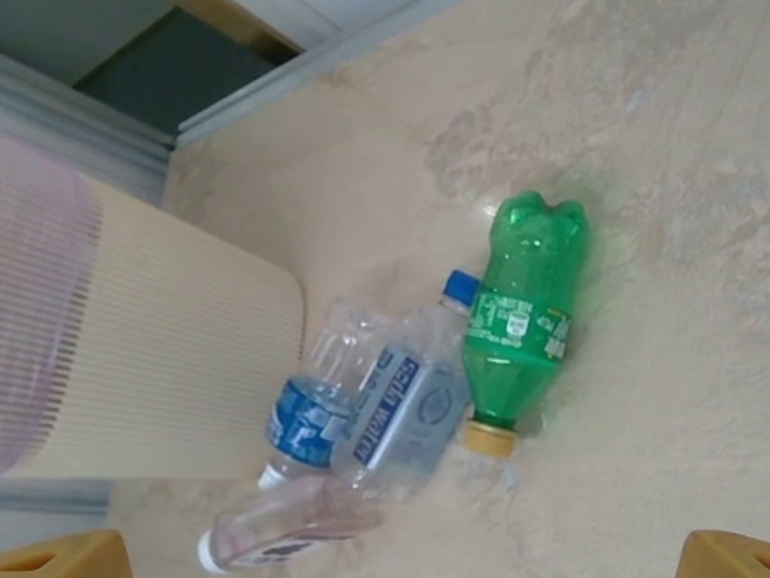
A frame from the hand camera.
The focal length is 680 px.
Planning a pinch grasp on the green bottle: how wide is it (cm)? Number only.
5.6
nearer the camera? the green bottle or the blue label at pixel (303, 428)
green bottle
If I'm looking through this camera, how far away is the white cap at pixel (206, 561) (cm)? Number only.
54.3
